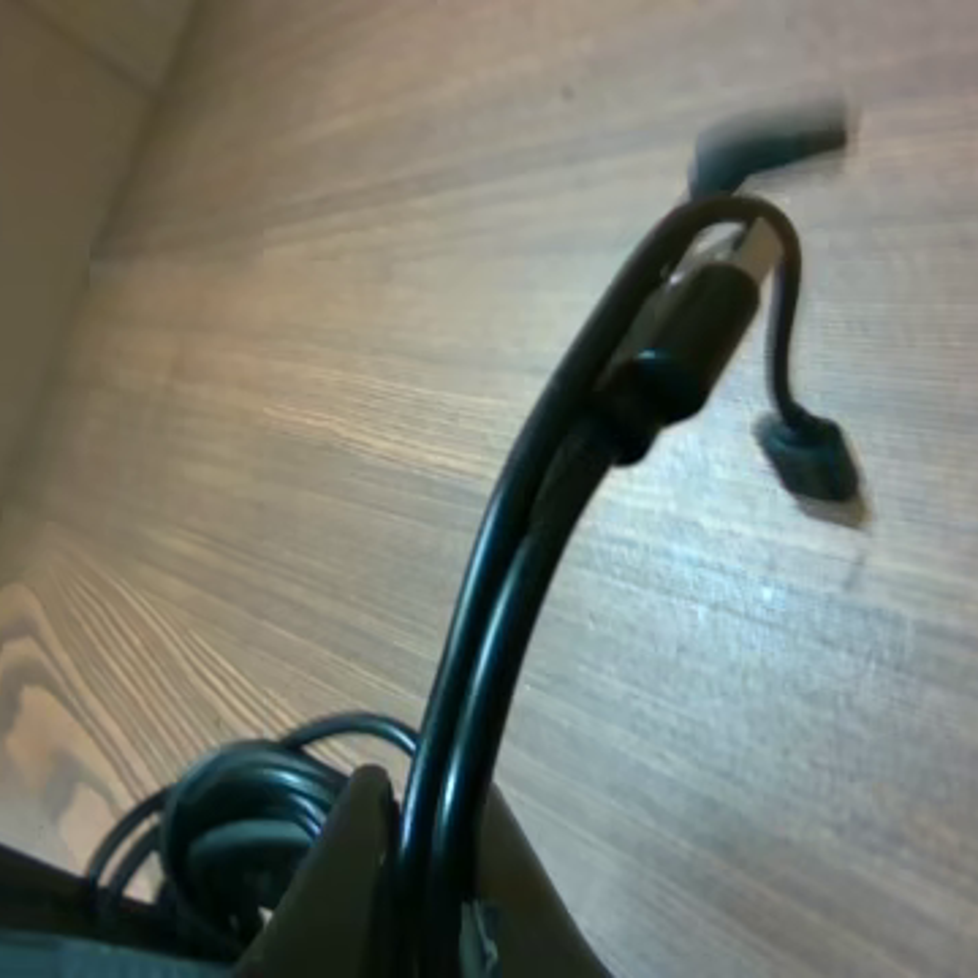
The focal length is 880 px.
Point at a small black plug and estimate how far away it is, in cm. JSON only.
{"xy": [808, 452], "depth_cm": 25.6}
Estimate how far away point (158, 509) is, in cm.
54.8
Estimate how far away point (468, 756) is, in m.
0.07
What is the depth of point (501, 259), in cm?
38.3
